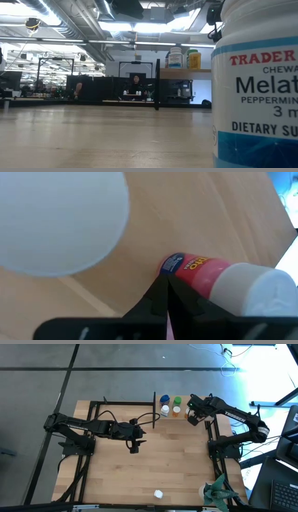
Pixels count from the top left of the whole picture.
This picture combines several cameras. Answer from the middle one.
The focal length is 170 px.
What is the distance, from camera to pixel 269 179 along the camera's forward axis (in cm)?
17.1

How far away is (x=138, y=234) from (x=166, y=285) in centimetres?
5.4

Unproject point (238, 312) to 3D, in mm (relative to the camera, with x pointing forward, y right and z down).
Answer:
(79, 42, 26)

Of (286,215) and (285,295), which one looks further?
(286,215)

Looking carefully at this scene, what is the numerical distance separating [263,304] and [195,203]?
92mm

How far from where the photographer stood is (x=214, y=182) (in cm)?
14.6

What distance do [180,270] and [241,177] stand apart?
0.112 meters

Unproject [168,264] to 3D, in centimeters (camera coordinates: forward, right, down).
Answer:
(13.4, 1.6, 0.7)

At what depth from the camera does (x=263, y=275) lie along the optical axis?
0.083m

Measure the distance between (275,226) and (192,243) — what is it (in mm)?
107

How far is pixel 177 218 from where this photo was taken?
0.450ft

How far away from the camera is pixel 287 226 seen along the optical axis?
0.188 m

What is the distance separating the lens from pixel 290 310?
0.284 ft

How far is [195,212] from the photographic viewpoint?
0.143 m

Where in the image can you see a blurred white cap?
[50, 214]

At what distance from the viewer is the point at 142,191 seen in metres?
0.124

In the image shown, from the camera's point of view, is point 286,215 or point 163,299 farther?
point 286,215

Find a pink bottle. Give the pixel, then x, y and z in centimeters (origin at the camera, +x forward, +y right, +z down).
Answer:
(211,274), at (10.0, 3.7, 1.1)

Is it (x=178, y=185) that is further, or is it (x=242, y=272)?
(x=178, y=185)
